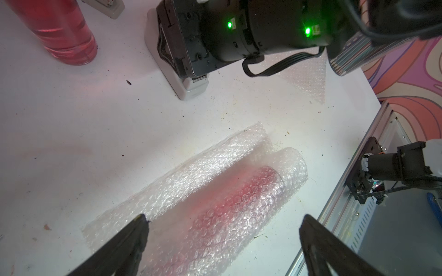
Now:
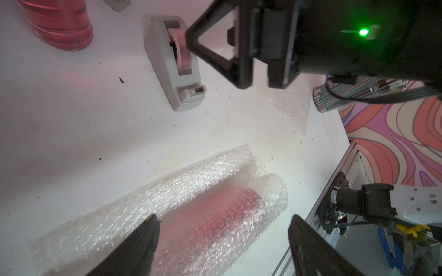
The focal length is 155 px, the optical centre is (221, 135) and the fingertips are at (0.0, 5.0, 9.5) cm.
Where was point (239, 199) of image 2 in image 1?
[254, 176]
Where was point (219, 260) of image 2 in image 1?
[240, 233]
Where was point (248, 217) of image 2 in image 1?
[265, 191]
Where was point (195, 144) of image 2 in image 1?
[205, 130]
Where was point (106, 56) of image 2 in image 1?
[112, 63]
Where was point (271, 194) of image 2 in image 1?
[287, 167]
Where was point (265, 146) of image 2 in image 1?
[278, 122]
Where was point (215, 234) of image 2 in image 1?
[234, 209]
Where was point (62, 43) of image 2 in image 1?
[74, 59]
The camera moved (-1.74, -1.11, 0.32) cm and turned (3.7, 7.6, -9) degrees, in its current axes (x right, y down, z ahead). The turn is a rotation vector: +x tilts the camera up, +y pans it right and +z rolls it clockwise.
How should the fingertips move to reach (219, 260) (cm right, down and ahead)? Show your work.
In image 1: (240, 233)
Lens distortion: small, but non-square pixels can throw off triangulation
Depth: about 18.0 cm
Right of the camera: about -0.3 cm
Down from the camera: about 13.7 cm
From the fingertips = (right, down, depth) - fingertips = (-0.3, 13.7, 18.0) - (0.0, 5.0, 9.5) = (-0.3, 8.7, 8.5) cm
Would the fingertips close on that exact spot? no
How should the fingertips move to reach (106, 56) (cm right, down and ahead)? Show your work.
In image 1: (112, 63)
Lens distortion: small, but non-square pixels can throw off triangulation
Depth: about 20.2 cm
Right of the camera: about -15.0 cm
Down from the camera: about -9.7 cm
From the fingertips = (right, down, depth) - fingertips = (-15.0, -9.7, 20.2) - (0.0, 5.0, 9.5) = (-15.0, -14.7, 10.7) cm
Would the fingertips close on that exact spot? no
